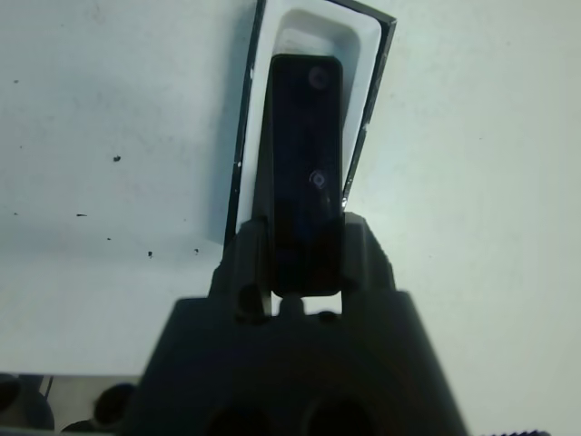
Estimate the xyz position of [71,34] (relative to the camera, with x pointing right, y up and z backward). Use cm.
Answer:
(-8.3, 7.2, -9.4)

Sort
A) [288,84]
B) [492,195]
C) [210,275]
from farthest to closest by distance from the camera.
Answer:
[492,195] > [210,275] > [288,84]

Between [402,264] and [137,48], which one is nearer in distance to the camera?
[137,48]

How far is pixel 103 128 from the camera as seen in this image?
0.108 meters

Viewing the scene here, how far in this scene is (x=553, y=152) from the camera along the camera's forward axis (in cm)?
17.0

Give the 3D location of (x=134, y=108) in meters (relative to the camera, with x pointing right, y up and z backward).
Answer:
(-0.066, 0.050, -0.108)

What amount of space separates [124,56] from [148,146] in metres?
0.033

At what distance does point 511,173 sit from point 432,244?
0.066 m

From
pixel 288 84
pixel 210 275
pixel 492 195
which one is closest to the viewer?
pixel 288 84

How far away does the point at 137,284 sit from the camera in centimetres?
13.4

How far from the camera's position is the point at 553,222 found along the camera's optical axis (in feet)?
0.637

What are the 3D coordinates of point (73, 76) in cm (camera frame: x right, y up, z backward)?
(-8.6, 5.9, -9.9)

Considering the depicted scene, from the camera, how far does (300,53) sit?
0.359 ft

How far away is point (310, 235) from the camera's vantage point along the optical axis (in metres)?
0.104

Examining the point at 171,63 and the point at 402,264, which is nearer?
the point at 171,63

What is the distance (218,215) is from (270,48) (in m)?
0.074

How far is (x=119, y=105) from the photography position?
0.106 metres

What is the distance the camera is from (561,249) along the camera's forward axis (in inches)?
8.21

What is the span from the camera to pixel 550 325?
0.804 ft

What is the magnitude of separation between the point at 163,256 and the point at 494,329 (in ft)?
0.837

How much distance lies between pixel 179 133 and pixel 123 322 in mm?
100

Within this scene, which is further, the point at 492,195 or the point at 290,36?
the point at 492,195

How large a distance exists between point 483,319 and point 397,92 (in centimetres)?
18.8
